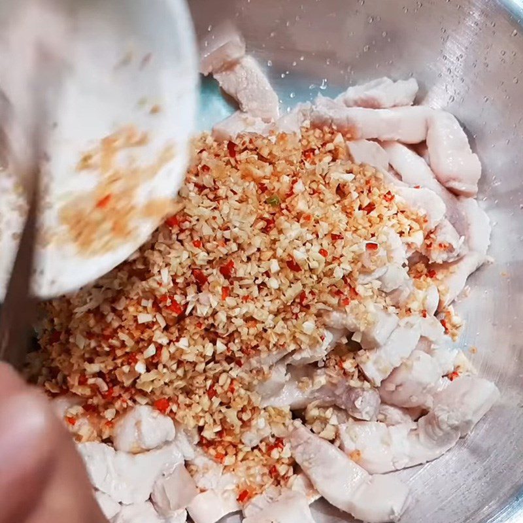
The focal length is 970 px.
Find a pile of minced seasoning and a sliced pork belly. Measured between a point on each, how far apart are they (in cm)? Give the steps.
Pile of minced seasoning: pixel (228, 295), depth ≈ 31.6 cm
Sliced pork belly: pixel (423, 433), depth ≈ 34.2 cm
Gap across the image ≈ 8.4 cm
Depth gap = 34.2 − 31.6 = 2.6 cm
Distance = √(gap across the image² + depth gap²) = √(8.4² + 2.6²) = 8.8 cm
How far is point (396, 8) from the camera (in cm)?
37.9
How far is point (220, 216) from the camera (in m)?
0.322
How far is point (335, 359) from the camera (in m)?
0.344
